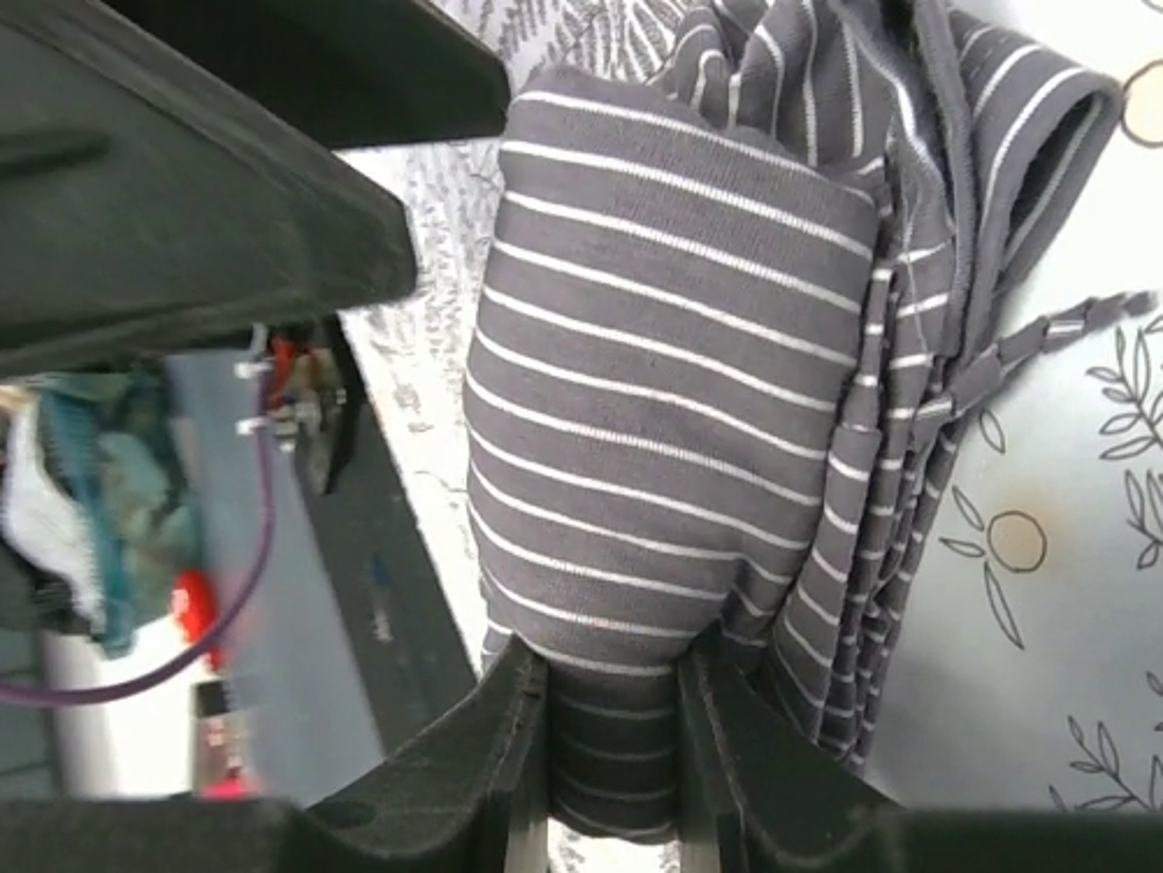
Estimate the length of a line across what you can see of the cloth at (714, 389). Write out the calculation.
Actual size ≈ 9.3 cm
Endpoints: (549, 657), (950, 10)
Size in pixels = √((950 - 549)² + (657 - 10)²) = 761 px
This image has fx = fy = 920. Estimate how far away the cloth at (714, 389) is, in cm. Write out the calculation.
Depth = focal length × actual size / size in pixels = 920 × 9.3 / 761 = 11.2 cm
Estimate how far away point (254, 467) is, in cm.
52.4
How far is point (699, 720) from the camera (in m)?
0.100
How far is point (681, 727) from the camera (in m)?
0.097
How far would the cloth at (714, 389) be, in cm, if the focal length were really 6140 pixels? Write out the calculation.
Depth = focal length × actual size / size in pixels = 6140 × 9.3 / 761 = 75.0 cm
